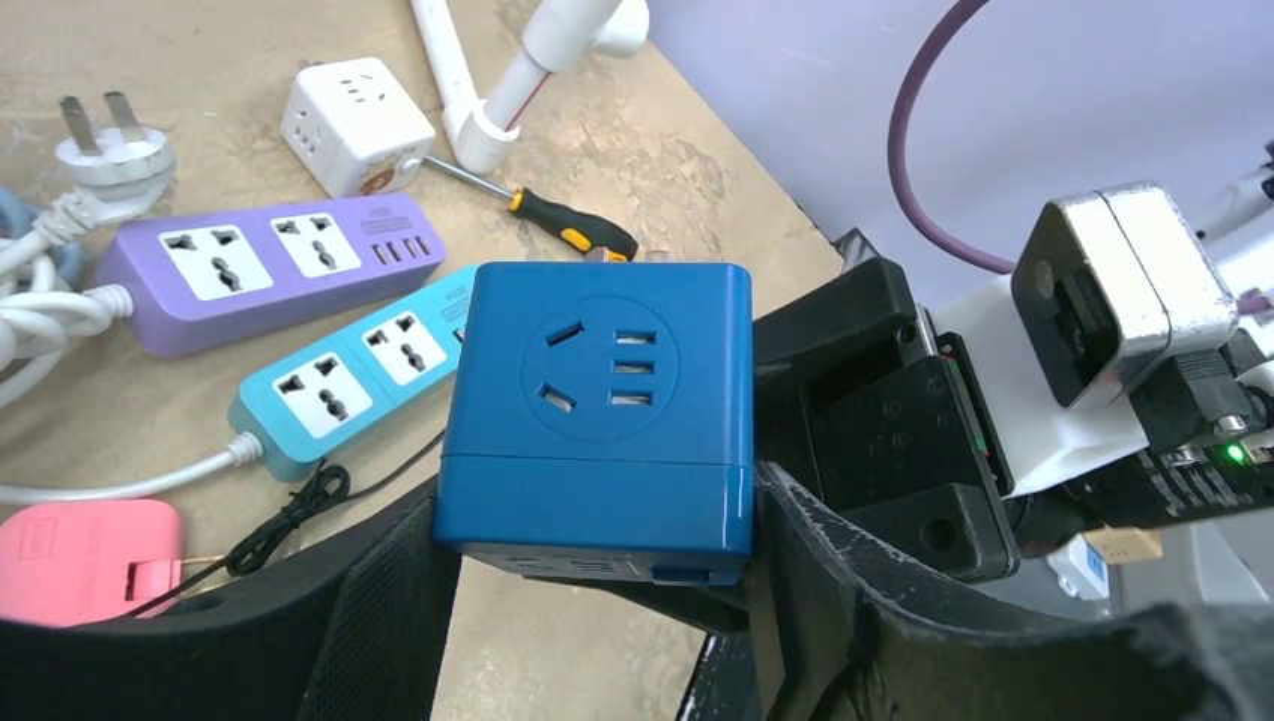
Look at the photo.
Prompt: At a constant speed, which of the purple power strip or the blue socket block at pixel (595,481) would the camera reach sooner if heading straight for it?
Response: The blue socket block.

Prompt: To tow the blue socket block at pixel (595,481) over to the pink adapter, which way should the robot drag it, left or right?
Response: Left.

Prompt: If this photo is mirrored horizontally, which side of the blue socket block at pixel (595,481) will the purple power strip be on, left or right?
Response: Right.

Prompt: Which of the blue socket block at pixel (595,481) or the purple power strip could the wrist camera touch with a shorter straight move?
Response: The blue socket block.

Prompt: Which has less clearance from the photo's top edge, the blue socket block at pixel (595,481) or the purple power strip?
Response: The purple power strip.

Prompt: Ranked by vertical place in the image, with rank 1 nearest the top edge, which of the blue socket block at pixel (595,481) or the purple power strip has the lower-numbered rank?
Response: The purple power strip.

